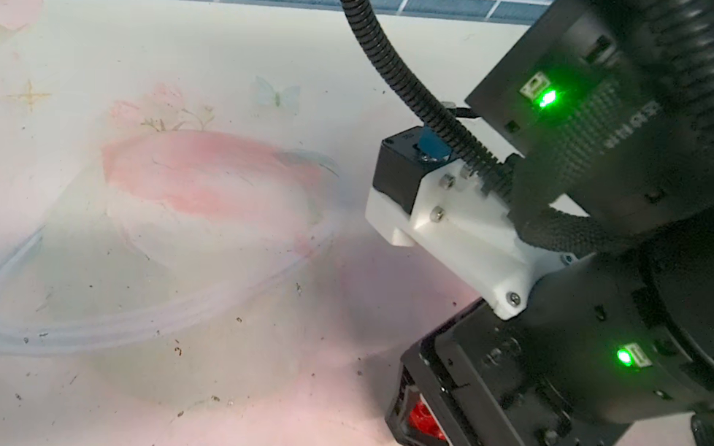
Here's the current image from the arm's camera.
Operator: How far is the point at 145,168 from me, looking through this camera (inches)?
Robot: about 12.6 inches
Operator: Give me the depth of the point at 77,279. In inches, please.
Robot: about 10.5 inches
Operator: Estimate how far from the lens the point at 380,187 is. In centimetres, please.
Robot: about 22.6 centimetres
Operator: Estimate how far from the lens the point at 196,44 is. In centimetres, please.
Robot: about 39.6 centimetres
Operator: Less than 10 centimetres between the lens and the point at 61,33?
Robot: no
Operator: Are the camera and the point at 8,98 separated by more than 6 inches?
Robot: yes
